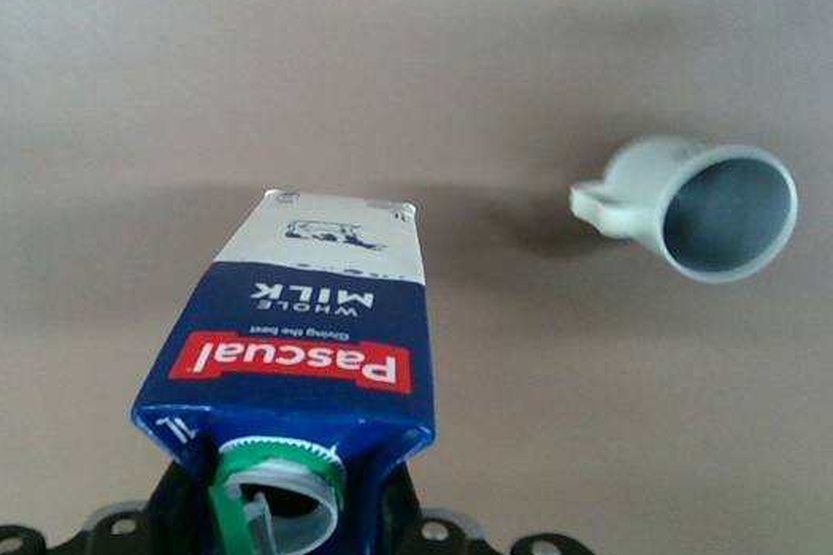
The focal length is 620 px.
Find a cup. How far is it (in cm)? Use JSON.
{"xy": [708, 205], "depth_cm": 43.2}
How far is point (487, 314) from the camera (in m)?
0.495
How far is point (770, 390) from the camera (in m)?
0.509
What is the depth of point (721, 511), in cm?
54.9
